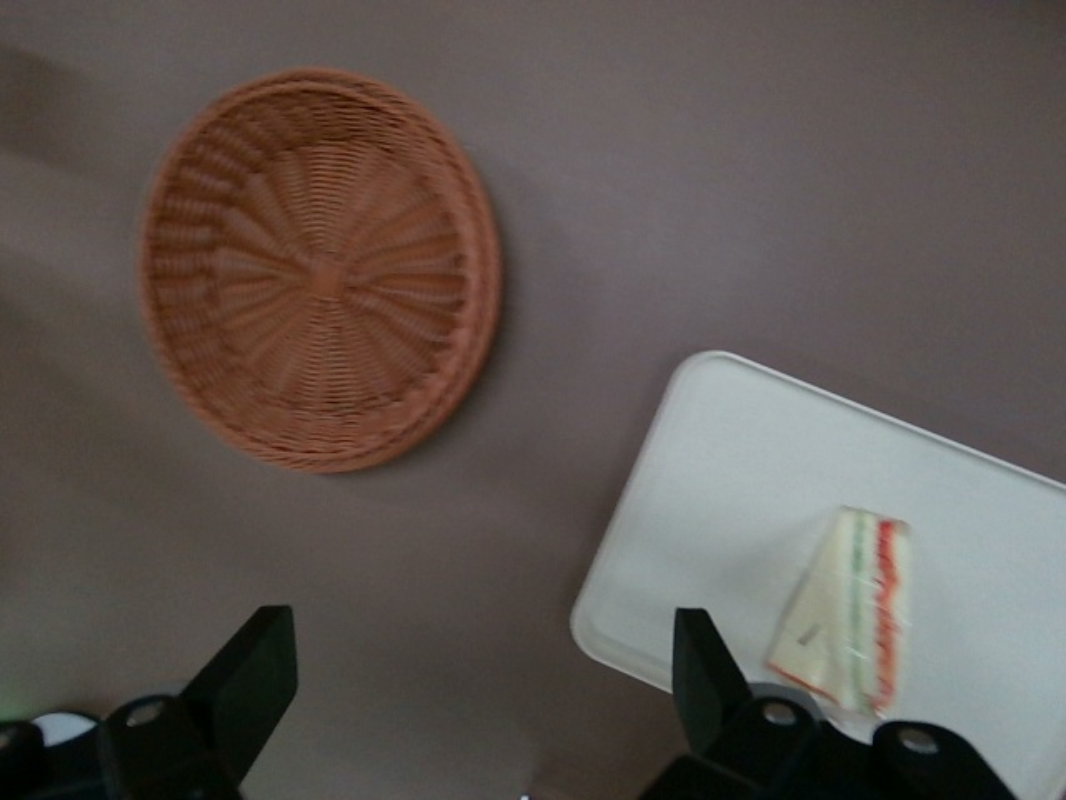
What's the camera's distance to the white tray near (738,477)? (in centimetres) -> 49.3 cm
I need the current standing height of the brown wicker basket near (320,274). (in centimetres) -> 6.0 cm
